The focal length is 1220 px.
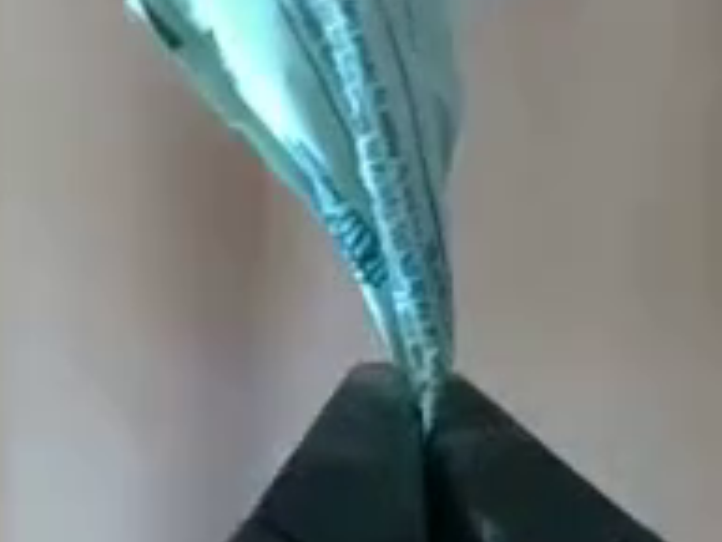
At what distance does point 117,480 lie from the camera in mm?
167

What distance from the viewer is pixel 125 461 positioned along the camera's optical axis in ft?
0.545

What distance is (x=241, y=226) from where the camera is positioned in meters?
0.158

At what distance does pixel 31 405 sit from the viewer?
6.51 inches

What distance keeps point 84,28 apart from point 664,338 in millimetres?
84

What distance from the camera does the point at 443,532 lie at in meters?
0.087

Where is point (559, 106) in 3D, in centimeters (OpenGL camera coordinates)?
(2.5, 2.1, -15.2)

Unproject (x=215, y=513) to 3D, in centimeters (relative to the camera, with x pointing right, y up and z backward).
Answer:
(-2.0, -3.3, -16.7)

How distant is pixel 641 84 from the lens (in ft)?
0.495

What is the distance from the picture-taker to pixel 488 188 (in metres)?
0.155

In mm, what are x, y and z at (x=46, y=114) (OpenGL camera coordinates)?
(-41, 21, -157)

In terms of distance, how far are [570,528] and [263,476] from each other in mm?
93

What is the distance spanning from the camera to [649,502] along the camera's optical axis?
0.532ft

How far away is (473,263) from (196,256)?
1.42 inches

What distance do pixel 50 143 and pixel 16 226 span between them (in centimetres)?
1.2

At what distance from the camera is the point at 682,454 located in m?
0.160
